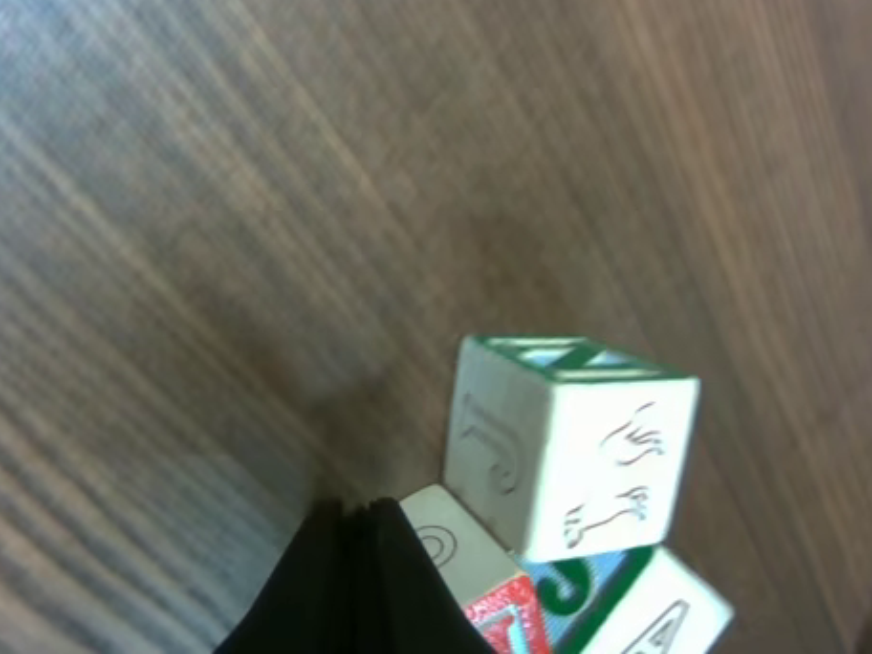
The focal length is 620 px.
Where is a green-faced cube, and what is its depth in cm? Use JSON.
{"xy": [572, 414], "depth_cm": 9.3}
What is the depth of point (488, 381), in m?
0.108
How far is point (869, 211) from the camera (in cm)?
15.2
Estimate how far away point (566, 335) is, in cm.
12.7
